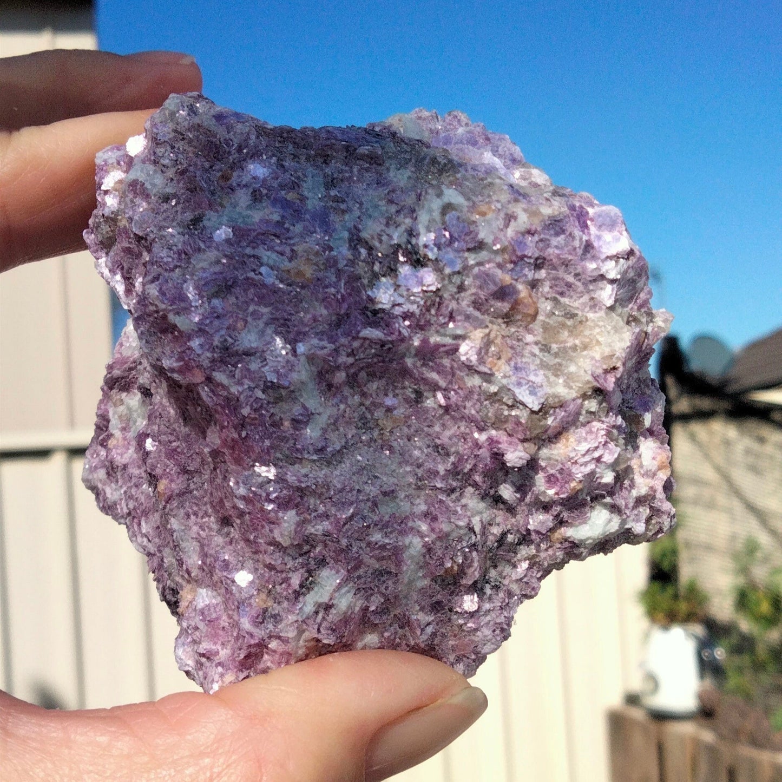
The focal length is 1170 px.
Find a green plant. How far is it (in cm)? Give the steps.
Pixel: (674, 602)
Edges: (641, 600), (708, 603)
Size in pixels = √((708 - 641)² + (603 - 600)²) = 67 px
Real size ≈ 16.0 cm
Depth = focal length × real size / size in pixels = 1170 × 16.0 / 67 = 279.4 cm
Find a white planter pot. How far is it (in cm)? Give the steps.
Pixel: (671, 672)
Edges: (670, 716), (671, 625)
Size in pixels = √((671 - 670)² + (716 - 625)²) = 91 px
Real size ≈ 20.4 cm
Depth = focal length × real size / size in pixels = 1170 × 20.4 / 91 = 262.3 cm
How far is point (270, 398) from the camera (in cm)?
113.5
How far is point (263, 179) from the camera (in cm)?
116.6
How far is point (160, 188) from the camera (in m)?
1.166
